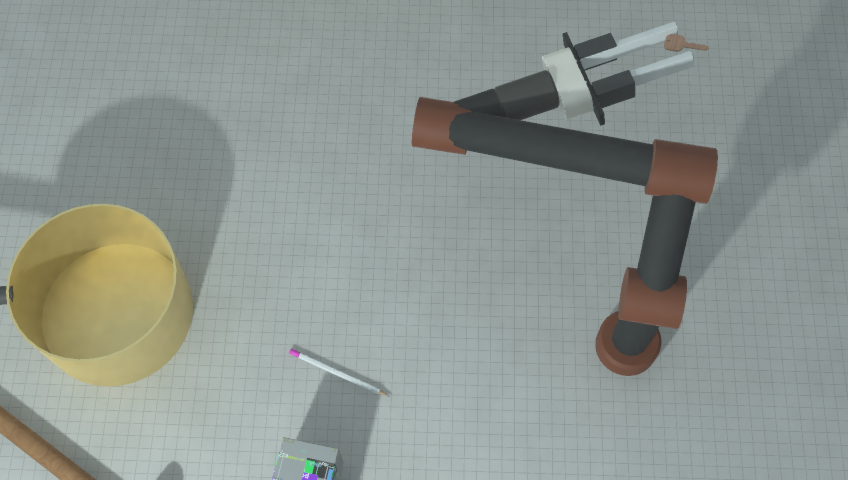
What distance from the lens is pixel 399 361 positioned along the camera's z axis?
1372 millimetres

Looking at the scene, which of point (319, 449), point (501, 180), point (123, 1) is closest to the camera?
point (319, 449)

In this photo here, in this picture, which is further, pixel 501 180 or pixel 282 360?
pixel 501 180

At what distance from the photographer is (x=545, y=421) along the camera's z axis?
1.34 meters

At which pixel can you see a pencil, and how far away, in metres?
(337, 372), 1.360 metres

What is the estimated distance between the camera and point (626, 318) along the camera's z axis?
1.20m

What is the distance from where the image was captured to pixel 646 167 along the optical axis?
115.2cm

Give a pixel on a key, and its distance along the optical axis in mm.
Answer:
(680, 43), 1287 mm

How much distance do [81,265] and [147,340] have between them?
0.21m

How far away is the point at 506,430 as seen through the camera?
1.34 metres

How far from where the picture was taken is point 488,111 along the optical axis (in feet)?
4.17

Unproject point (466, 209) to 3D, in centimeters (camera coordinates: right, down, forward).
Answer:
(5.6, -4.0, 145.4)

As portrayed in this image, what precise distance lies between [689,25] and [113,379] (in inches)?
36.43

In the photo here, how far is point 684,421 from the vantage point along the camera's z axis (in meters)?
1.34

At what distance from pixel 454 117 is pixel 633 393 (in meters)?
0.41

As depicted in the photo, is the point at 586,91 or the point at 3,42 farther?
the point at 3,42

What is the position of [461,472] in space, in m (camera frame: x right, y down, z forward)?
(0.045, 0.280, 1.317)

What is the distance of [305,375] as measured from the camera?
4.479 ft

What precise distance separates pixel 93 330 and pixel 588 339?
0.63 m
